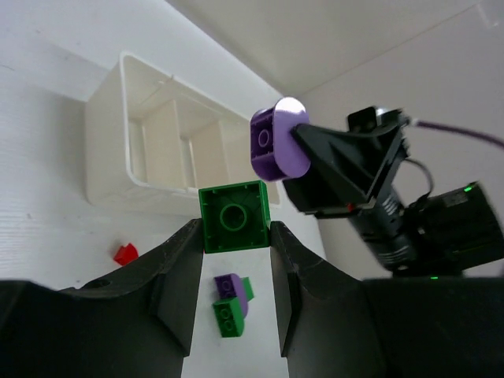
<question>If the gripper ignored the item closer to the image's top edge, which of the green brick at (235, 210) or the green lego at (249, 293) would it pick?</question>
<answer>the green lego</answer>
<question>Would the green brick at (235, 210) need a longer hook than the green lego at (249, 293) to pull it in to the camera?</question>
<answer>no</answer>
